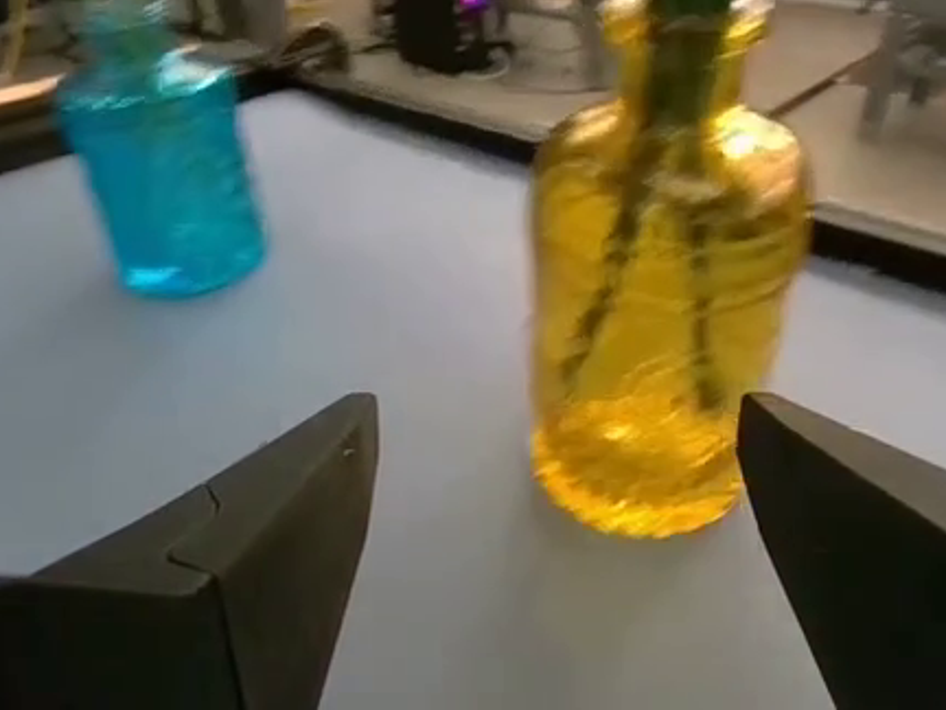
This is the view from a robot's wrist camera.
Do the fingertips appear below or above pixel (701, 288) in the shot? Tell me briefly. In the shot, the fingertips are below pixel (701, 288).
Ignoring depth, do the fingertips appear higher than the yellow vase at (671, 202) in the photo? No.
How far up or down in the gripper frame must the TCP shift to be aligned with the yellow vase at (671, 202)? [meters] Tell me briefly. Go 0.026 meters up.
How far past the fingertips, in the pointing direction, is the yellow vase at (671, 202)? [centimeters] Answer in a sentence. The fingertips would draw even with the yellow vase at (671, 202) after a forward move of 4.4 centimeters.
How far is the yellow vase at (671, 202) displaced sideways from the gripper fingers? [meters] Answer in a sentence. The lateral shift required before the jaws line up with the yellow vase at (671, 202) is 0.022 meters to the right.
